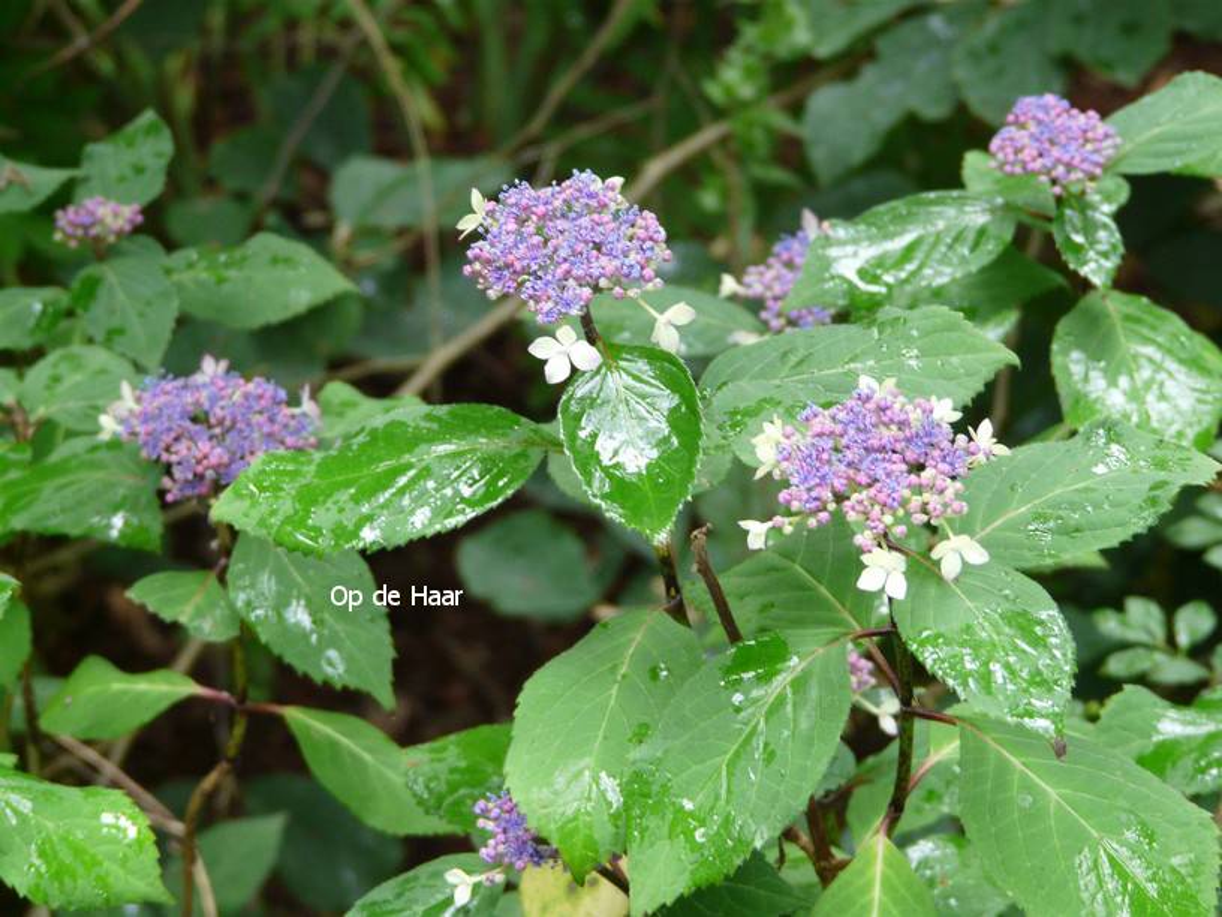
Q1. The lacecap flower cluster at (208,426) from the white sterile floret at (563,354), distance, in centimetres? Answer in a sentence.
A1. The estimated distance from the white sterile floret at (563,354) to the lacecap flower cluster at (208,426) is 21.1 cm.

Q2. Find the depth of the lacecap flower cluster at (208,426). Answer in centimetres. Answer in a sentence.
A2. From where the picture was taken, the lacecap flower cluster at (208,426) is about 78.8 cm away.

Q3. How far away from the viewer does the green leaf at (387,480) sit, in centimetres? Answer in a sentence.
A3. The z-distance from the camera to the green leaf at (387,480) is 63.6 cm.

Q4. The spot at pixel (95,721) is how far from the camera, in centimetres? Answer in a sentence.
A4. Seen from the camera, the spot at pixel (95,721) lies at a depth of 82.4 cm.

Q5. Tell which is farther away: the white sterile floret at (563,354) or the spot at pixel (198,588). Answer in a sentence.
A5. Seen from the camera, of the white sterile floret at (563,354) and the spot at pixel (198,588) the further one is the spot at pixel (198,588).

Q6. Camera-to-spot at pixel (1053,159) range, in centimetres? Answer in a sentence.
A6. The range from the camera to the spot at pixel (1053,159) is 77.5 cm.

